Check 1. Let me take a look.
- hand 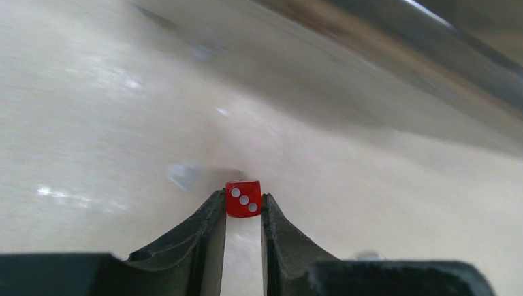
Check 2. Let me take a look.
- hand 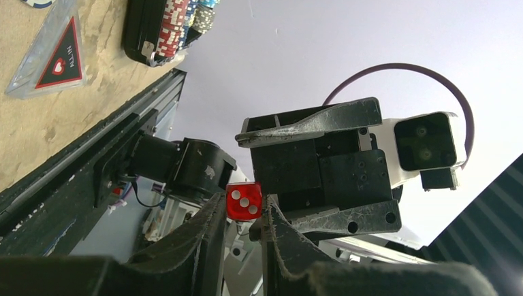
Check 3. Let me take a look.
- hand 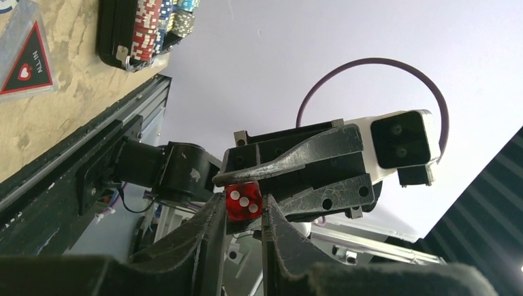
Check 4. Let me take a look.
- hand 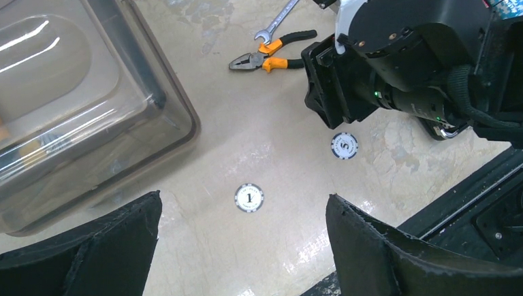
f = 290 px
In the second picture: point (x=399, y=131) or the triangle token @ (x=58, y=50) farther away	point (x=399, y=131)
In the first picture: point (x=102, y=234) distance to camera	16 cm
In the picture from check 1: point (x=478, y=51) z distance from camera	20 cm
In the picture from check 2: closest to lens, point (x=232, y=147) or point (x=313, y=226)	point (x=313, y=226)
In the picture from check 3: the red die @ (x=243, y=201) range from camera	14 cm
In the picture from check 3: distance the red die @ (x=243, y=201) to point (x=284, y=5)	58 cm
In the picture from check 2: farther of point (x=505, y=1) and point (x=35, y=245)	point (x=505, y=1)
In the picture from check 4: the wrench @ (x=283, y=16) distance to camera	45 cm
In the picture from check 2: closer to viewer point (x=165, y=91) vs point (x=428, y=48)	point (x=165, y=91)
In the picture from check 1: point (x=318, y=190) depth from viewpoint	18 cm
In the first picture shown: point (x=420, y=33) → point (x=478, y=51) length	5 cm
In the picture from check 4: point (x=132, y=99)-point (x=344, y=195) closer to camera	point (x=132, y=99)
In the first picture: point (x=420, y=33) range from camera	18 cm
